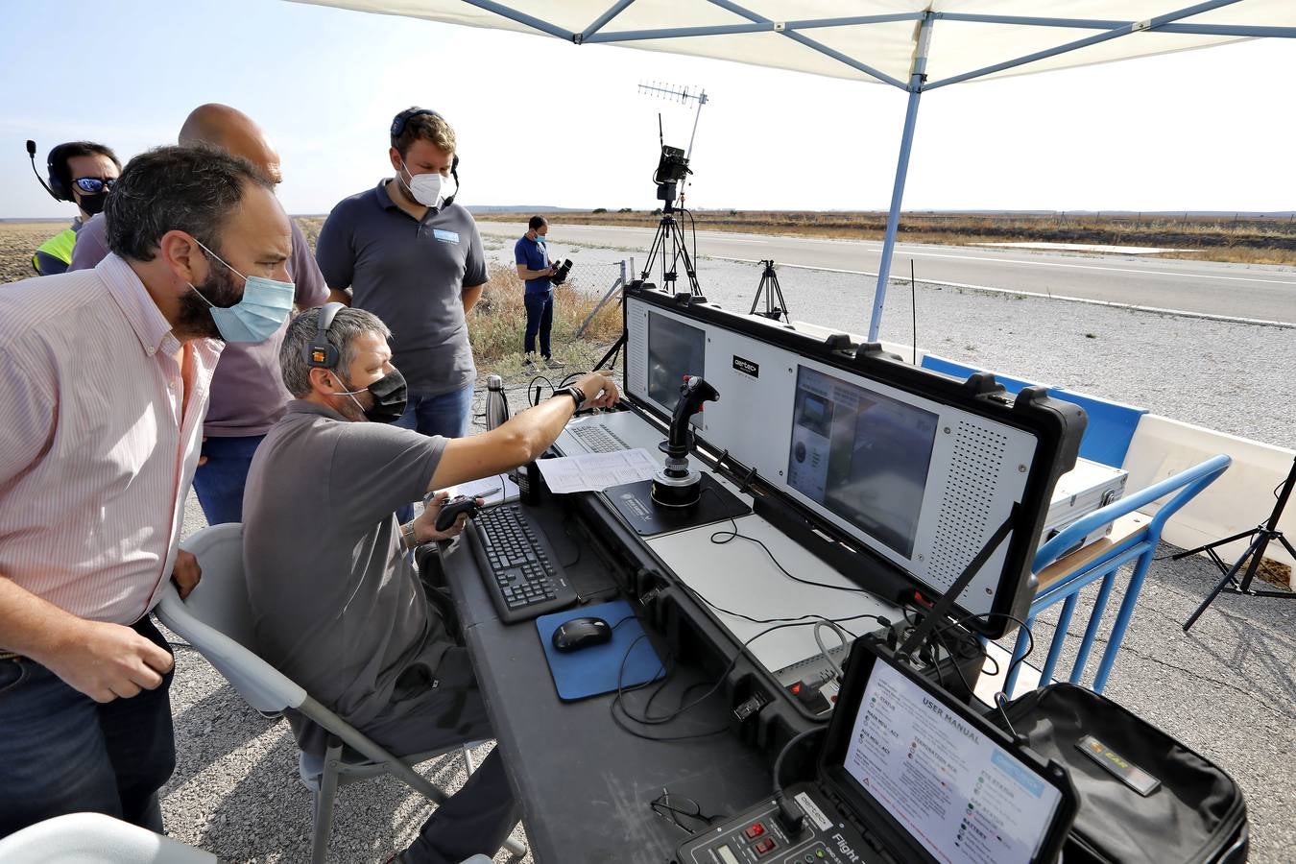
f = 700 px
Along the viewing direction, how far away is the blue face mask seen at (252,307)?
0.868 m from the camera.
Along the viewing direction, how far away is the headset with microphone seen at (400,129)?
1.477 m from the camera.
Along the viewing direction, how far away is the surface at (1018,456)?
0.705 m from the camera.
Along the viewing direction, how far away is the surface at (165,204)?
0.783 m from the camera.
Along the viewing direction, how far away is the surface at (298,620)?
0.902 m from the camera.
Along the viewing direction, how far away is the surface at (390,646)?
0.973 m from the camera.
